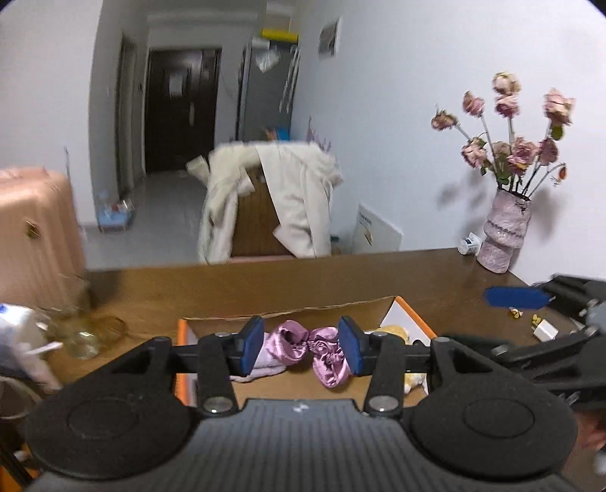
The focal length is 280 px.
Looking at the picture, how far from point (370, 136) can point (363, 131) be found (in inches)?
3.83

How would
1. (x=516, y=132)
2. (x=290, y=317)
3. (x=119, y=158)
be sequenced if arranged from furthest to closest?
(x=119, y=158) → (x=516, y=132) → (x=290, y=317)

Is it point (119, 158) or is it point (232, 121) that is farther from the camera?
point (232, 121)

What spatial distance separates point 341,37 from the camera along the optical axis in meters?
1.59

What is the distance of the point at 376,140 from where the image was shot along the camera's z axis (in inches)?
55.87

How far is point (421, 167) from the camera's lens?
44.09 inches

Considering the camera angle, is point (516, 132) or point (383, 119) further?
point (383, 119)

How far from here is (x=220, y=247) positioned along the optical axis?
108.7cm

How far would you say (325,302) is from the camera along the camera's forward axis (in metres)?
0.53

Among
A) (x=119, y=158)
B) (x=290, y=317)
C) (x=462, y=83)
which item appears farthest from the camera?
(x=119, y=158)

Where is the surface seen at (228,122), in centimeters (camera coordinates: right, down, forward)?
(-117.9, -206.0, 406.2)

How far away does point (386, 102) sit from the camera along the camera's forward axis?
1288 mm

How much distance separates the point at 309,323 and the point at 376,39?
1629mm

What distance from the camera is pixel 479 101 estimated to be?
0.57m

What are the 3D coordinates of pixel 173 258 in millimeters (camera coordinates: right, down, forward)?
(-985, 49, 2012)

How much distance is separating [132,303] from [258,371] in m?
0.28

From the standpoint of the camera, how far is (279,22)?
2.64 meters

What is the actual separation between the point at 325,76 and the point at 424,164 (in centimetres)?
135.6

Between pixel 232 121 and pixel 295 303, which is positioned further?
pixel 232 121

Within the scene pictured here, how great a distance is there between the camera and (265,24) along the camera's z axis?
2651 mm

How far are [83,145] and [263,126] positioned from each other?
1.84 meters

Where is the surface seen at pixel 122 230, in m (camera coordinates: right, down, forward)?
(-1.724, -0.210, 2.308)

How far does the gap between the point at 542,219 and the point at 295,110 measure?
2553mm
